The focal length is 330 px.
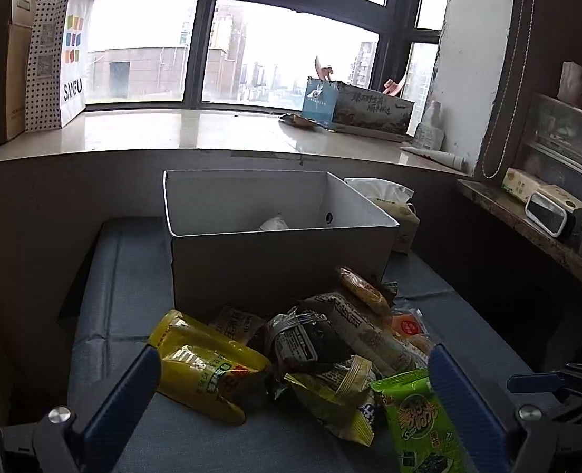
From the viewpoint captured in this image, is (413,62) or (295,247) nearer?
(295,247)

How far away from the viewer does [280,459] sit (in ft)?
0.769

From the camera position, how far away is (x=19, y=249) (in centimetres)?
49.2

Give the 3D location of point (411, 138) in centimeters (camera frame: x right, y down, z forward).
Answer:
(44.2, -36.4, 110.3)

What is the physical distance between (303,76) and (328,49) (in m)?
0.151

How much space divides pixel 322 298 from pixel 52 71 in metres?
0.804

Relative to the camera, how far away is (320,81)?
38.82 inches

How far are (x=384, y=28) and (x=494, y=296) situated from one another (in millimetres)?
1254

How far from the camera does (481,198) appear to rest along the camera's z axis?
2.390 feet

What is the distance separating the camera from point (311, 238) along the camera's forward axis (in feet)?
1.201

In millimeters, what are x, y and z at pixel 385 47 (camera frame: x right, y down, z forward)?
(373, -764, 1104)

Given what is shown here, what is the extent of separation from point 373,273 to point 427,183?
0.459m

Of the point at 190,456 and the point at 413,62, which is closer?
the point at 190,456

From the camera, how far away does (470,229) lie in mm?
937

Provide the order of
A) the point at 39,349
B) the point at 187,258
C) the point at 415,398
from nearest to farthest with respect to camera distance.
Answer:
the point at 415,398 → the point at 187,258 → the point at 39,349

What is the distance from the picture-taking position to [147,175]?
0.544 metres

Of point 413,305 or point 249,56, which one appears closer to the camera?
point 413,305

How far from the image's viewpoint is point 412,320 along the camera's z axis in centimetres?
41.1

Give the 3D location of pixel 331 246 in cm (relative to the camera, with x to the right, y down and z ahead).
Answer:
(4.8, 1.2, 38.4)

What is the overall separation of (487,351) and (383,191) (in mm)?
341

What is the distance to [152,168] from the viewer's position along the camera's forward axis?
0.541 meters

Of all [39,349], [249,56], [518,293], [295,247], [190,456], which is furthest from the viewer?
[518,293]

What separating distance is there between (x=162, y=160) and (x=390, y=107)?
0.767m
